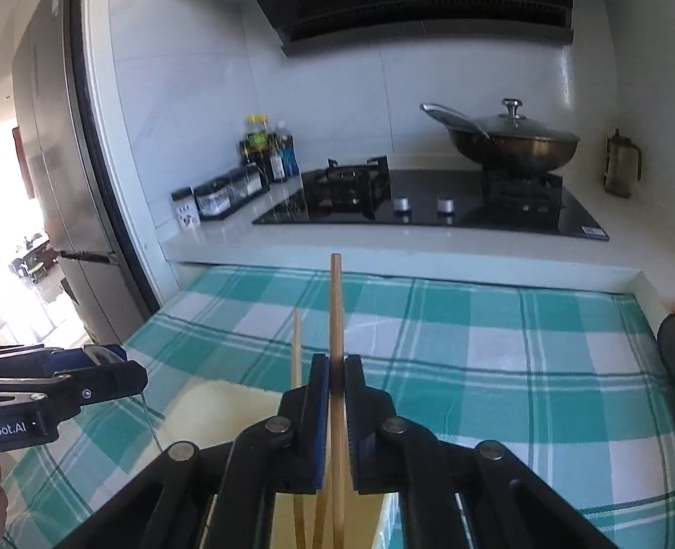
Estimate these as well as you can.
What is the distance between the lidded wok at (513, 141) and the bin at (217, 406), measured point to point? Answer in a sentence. The estimated distance from the bin at (217, 406) to the lidded wok at (513, 141) is 60.8 centimetres.
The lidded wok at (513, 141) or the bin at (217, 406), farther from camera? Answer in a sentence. Of the two, the lidded wok at (513, 141) and the bin at (217, 406), the farther is the lidded wok.
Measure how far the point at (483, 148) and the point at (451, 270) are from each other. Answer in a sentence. The estimated distance from the point at (451, 270) to the point at (483, 148) is 27.1 centimetres.
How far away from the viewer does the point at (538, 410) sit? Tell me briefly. The camera depth at the point at (538, 410) is 26.4 centimetres.
